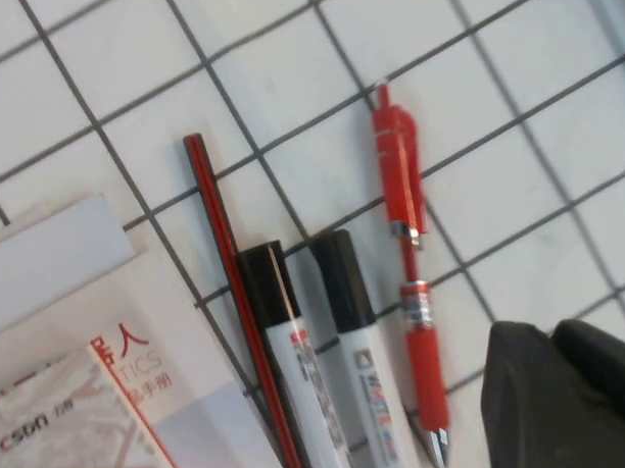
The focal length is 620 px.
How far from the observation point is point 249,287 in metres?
0.227

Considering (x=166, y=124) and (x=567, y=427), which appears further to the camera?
(x=166, y=124)

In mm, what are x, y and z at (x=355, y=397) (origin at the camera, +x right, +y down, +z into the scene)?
(16, 62, 235)

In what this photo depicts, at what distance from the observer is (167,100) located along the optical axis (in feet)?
0.779

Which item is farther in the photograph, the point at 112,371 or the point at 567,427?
the point at 112,371

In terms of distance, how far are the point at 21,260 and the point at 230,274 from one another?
3.05 inches

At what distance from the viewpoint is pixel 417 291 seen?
9.19 inches

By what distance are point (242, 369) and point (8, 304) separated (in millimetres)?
89

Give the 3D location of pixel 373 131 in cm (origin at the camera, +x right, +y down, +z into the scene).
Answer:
(2.4, -4.0, 24.1)

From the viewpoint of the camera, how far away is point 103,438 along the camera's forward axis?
0.210 metres

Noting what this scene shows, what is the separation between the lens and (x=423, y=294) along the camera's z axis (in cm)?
23.4

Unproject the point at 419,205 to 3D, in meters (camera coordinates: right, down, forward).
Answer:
(0.041, -0.011, 0.236)

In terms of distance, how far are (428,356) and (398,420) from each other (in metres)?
0.026

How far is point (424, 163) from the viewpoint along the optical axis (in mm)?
242

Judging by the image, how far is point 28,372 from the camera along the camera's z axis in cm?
22.1

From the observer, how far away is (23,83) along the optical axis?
23.5 cm

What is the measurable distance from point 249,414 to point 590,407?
15.9 centimetres

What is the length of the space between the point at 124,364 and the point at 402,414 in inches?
4.10

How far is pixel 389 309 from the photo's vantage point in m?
0.241

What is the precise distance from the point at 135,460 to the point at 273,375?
5.6 centimetres
